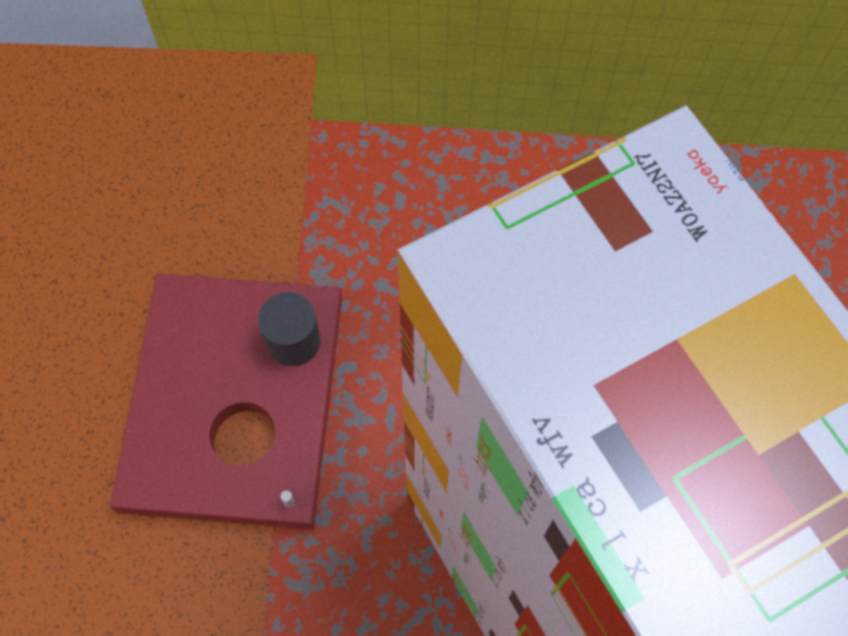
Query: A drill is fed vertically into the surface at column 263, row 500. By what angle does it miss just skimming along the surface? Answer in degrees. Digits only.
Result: 90
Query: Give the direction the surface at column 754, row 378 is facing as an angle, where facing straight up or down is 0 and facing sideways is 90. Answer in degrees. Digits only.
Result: 0
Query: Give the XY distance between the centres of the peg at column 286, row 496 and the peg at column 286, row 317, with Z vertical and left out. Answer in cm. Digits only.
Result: 7.8
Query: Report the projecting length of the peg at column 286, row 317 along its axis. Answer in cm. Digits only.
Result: 2.9
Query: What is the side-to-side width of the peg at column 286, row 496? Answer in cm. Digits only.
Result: 0.5
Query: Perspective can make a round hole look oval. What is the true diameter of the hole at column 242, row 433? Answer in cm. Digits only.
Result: 3.1
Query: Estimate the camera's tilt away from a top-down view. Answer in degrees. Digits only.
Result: 23
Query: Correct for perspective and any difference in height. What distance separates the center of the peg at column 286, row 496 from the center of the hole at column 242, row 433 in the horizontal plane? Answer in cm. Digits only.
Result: 4.0
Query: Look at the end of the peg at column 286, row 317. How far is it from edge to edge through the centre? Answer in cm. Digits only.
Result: 2.6
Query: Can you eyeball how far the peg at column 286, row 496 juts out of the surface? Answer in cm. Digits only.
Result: 1.2
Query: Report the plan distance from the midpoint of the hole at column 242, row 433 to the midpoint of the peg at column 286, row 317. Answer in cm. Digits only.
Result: 5.1
